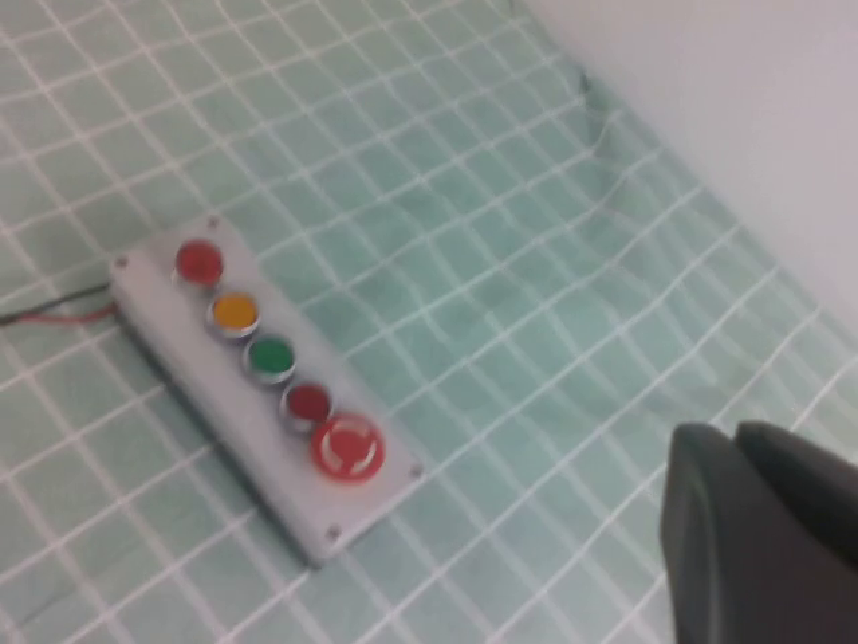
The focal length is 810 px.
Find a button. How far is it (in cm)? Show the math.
Pixel: (346, 446)
Edge pixels: (311, 448), (384, 448)
Apparent span = 384 − 311 = 73 px
Actual span ≈ 4.0 cm
Depth = focal length × actual span ÷ apparent span = 810 × 4.0 ÷ 73 = 44.4 cm
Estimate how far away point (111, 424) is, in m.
0.475
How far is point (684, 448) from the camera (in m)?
0.107
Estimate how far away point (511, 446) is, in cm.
54.4
